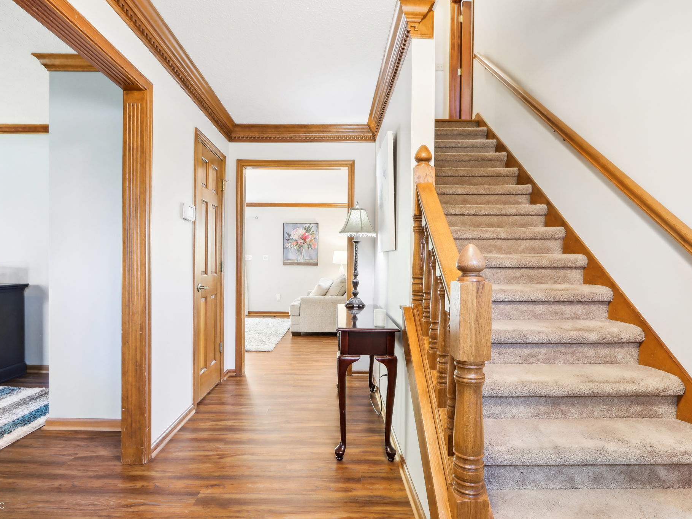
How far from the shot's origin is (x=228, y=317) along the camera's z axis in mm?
3932

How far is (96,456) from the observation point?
2.25 m

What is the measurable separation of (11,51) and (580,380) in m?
3.66

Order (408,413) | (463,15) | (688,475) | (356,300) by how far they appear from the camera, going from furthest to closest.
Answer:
(463,15) → (356,300) → (408,413) → (688,475)

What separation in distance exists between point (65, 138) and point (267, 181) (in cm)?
411

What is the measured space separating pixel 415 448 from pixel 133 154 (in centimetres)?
211

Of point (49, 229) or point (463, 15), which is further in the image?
point (463, 15)

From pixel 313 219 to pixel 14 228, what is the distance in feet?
17.6

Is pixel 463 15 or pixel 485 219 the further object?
pixel 463 15

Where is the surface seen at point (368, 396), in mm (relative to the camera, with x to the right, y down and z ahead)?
(189, 1178, 3374)

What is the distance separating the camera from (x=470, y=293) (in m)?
1.05

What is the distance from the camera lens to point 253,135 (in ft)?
13.0

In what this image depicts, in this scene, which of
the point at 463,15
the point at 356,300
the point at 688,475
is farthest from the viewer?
the point at 463,15

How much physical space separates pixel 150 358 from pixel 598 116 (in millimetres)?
2905

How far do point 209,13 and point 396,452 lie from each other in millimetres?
2715

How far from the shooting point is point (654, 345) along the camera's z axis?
5.82 feet

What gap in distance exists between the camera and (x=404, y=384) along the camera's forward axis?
7.09 ft

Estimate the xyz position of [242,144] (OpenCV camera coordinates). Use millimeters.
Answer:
(-1071, -1189, 4028)

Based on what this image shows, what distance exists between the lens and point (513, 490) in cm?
136

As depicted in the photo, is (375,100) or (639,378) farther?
(375,100)

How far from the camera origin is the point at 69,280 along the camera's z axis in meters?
2.56

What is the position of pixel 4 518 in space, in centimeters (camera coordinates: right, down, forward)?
(-150, 114, 169)

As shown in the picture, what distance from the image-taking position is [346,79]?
294 centimetres
